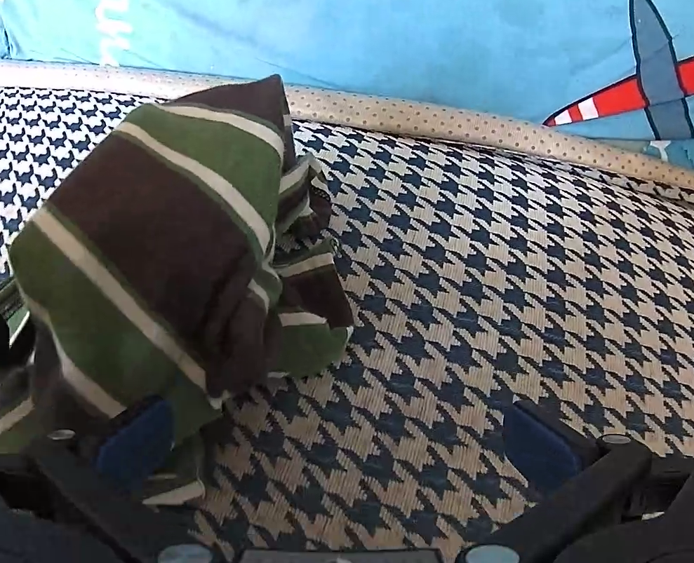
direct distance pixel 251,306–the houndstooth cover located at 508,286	0.166 m
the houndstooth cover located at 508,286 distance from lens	0.282 m
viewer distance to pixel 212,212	0.158 m
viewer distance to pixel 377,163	0.353 m
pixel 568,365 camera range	0.249 m
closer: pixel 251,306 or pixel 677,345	pixel 251,306
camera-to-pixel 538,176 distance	0.359 m
